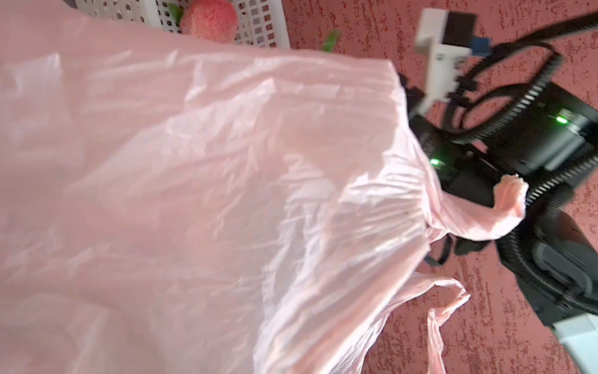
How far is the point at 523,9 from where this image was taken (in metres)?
0.645

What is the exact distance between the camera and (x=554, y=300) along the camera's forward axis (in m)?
0.307

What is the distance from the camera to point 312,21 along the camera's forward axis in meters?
0.751

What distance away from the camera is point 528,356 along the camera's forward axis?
0.704 m

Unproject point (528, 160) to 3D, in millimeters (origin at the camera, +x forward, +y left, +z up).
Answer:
(298, -165, 18)

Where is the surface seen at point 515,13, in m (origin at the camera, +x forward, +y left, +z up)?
(0.649, -0.339, 0.258)

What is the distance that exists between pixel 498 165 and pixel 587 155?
0.176 ft

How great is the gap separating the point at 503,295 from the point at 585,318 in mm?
428

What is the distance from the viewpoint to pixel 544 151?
0.293m

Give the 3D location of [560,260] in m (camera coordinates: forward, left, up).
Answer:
(0.300, -0.188, -0.051)

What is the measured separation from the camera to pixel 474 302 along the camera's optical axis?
2.371 feet

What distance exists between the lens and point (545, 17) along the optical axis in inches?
25.10

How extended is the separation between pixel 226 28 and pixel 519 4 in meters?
0.495

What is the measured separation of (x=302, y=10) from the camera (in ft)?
2.481

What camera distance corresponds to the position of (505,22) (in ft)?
2.147
